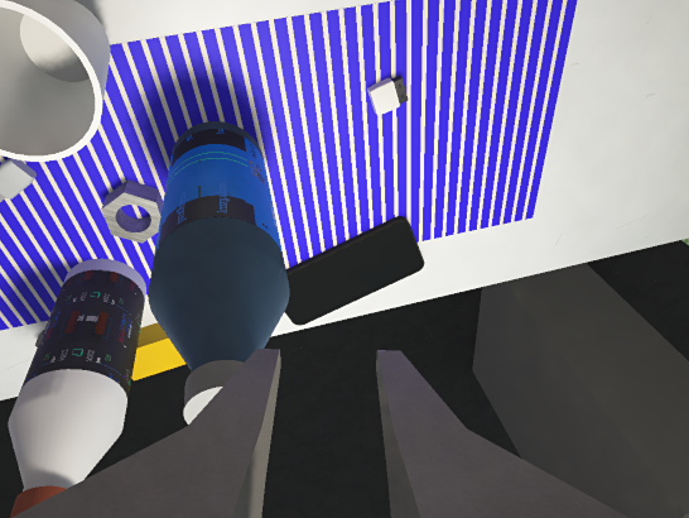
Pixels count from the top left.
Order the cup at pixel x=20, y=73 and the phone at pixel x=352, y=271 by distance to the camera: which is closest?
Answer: Pretty sure it's the cup.
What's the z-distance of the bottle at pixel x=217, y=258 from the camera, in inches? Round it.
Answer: Looks like 8 inches.
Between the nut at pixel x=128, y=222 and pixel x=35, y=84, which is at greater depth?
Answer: The nut at pixel x=128, y=222.
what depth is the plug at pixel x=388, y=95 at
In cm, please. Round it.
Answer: The depth is 34 centimetres.
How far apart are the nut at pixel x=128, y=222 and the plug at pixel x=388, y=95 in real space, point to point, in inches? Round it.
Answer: They're about 9 inches apart.
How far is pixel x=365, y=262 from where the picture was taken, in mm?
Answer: Looks like 428 millimetres.
